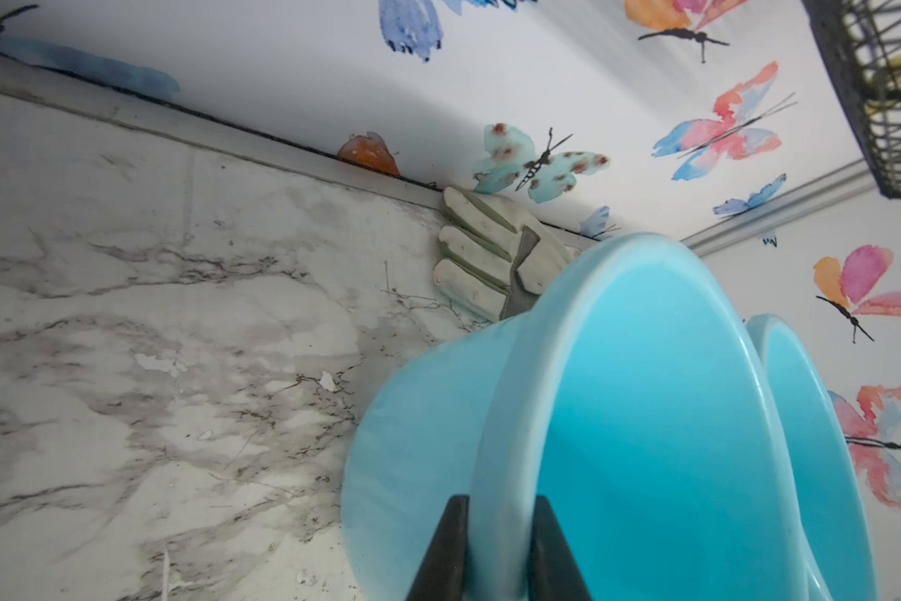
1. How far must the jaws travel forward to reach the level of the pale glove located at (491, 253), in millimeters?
286
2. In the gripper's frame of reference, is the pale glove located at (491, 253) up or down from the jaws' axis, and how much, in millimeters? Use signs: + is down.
30
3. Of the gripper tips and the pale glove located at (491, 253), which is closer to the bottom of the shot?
The gripper tips
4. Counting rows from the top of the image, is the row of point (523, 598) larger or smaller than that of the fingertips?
Larger
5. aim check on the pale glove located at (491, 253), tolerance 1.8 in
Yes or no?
Yes
